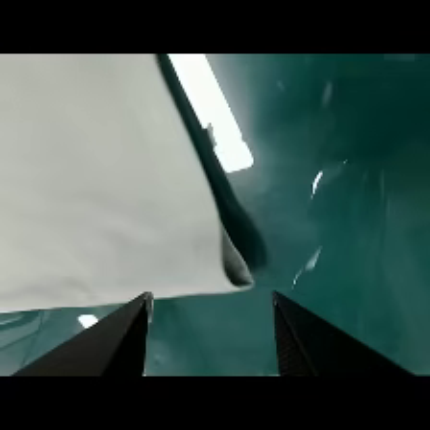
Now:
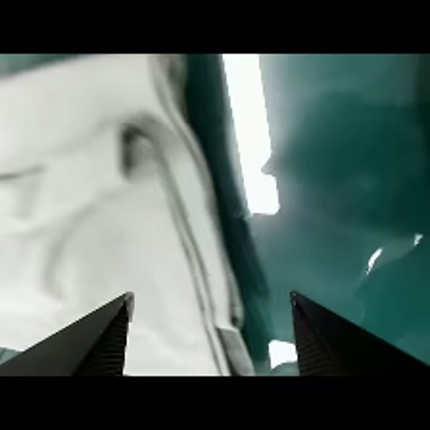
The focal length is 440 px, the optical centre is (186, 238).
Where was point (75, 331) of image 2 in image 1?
on the gripper
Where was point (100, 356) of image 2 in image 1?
on the gripper
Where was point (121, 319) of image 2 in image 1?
on the gripper
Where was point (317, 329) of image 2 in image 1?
on the gripper
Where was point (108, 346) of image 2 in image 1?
on the gripper
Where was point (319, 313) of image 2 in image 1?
on the gripper
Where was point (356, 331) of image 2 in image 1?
on the gripper
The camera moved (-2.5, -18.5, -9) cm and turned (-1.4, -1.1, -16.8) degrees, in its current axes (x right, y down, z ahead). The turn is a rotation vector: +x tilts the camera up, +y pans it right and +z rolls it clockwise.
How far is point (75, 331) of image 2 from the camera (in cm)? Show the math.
Same point in image 1: it moves with the camera, so can't triangulate
Estimated depth ≈ 12.7 cm
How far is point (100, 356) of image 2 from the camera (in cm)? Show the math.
Same point in image 1: it moves with the camera, so can't triangulate
Estimated depth ≈ 13.1 cm
